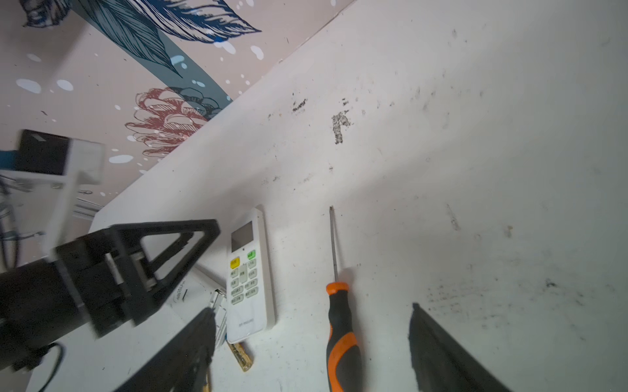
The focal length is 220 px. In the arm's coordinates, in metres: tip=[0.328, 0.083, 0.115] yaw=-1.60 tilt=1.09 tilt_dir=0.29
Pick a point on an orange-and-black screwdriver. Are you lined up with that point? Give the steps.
Orange-and-black screwdriver: pixel (339, 326)
Where the gripper would land if lowered straight down: (380, 322)
Gap right in the picture ≈ -0.026 m
Gap up in the picture ≈ -0.002 m
Picture right, in the arm's axes = (cos(yaw), sin(yaw)) = (cos(-1.60), sin(-1.60)) = (-0.029, -1.000)
Picture up, in the arm's axes = (-sin(yaw), cos(yaw)) = (1.000, -0.029)
Move = gap right * picture right + gap up * picture up = -0.026 * (-0.029, -1.000) + (-0.002) * (1.000, -0.029) = (-0.001, 0.026) m
Target = tip + move = (0.328, 0.083) + (-0.001, 0.026) = (0.327, 0.109) m
Distance to move = sqrt((-0.001)^2 + 0.026^2) = 0.026 m
Lined up (within 0.02 m)? 0.026 >= 0.02, so no
